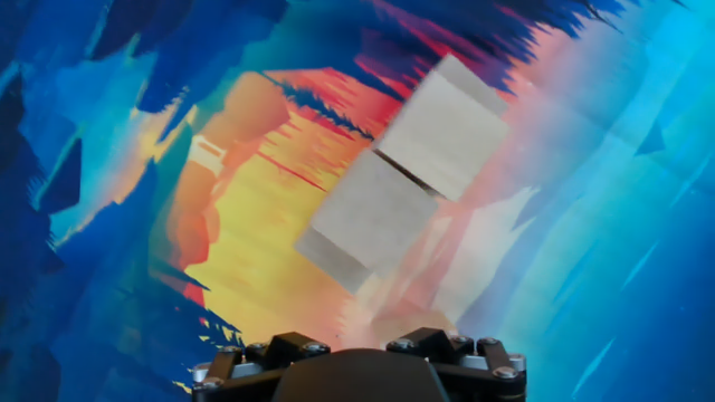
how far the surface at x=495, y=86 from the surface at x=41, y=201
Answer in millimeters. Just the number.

384

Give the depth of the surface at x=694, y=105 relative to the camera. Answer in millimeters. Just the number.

448

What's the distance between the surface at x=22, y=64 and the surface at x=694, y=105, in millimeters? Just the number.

565

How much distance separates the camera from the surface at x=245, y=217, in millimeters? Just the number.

420

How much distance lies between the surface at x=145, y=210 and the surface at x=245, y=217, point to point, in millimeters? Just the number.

79

